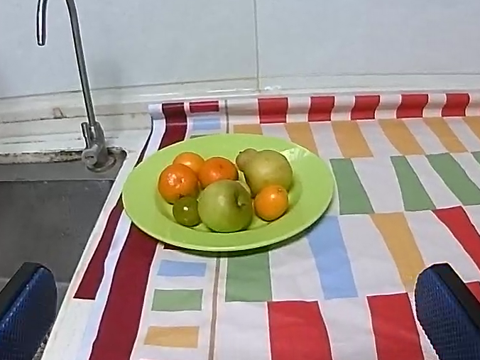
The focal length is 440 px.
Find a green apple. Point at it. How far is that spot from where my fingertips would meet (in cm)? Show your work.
Where the fingertips would meet: pixel (235, 256), depth ≈ 13.1 cm
Green apple: pixel (224, 204), depth ≈ 38.3 cm
Ahead = object depth - fingertip depth = 38.3 - 13.1 = 25.2 cm
Right of the fingertips ≈ -1.0 cm
Down from the fingertips ≈ 2.0 cm
Straight-line distance = √(ahead² + right² + down²) = √(25.2² + (-1.0)² + 2.0²) = 25.3 cm
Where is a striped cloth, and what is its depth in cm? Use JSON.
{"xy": [312, 342], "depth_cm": 29.1}
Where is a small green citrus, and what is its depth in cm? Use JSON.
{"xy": [185, 209], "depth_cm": 40.8}
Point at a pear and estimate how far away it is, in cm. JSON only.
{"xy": [268, 170], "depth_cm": 43.0}
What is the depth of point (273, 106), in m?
0.61
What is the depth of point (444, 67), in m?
0.61
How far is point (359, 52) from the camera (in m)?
0.60
